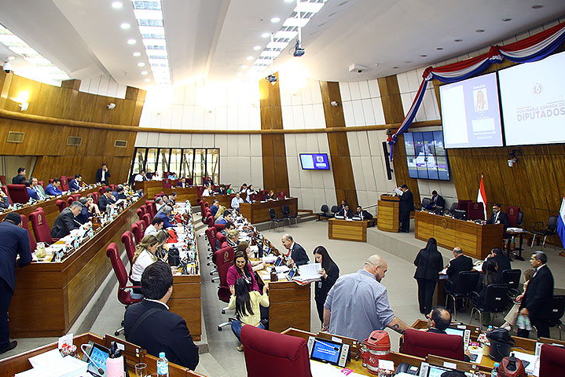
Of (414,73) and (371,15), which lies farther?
(414,73)

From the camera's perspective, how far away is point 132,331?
291 cm

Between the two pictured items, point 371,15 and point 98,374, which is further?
point 371,15

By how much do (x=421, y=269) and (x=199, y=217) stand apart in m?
10.1

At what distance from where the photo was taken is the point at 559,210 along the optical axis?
10365 millimetres

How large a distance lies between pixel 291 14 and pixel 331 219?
6996 mm

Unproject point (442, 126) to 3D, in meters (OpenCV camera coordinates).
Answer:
(5.06, -1.98, 13.88)

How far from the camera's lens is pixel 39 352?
2.96 meters

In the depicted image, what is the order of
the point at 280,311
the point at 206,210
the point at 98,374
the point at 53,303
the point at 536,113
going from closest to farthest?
the point at 98,374
the point at 53,303
the point at 280,311
the point at 536,113
the point at 206,210

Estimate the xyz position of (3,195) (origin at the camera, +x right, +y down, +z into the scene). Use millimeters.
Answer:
(-5570, 134, 8401)

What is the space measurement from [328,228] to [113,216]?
8.72 meters

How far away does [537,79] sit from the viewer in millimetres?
10098

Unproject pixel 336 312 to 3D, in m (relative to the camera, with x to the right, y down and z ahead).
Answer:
(0.48, 1.10, 3.81)

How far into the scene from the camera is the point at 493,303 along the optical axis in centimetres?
649

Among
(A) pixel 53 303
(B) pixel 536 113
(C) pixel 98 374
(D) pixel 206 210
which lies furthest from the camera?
(D) pixel 206 210

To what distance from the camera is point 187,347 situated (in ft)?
9.42

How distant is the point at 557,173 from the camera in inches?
414

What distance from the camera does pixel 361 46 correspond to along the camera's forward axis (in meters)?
13.1

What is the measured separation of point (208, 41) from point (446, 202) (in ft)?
30.9

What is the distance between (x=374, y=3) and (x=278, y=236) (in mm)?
7929

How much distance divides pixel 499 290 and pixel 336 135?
12910 millimetres

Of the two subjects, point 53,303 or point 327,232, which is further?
point 327,232

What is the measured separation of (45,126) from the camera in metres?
14.0
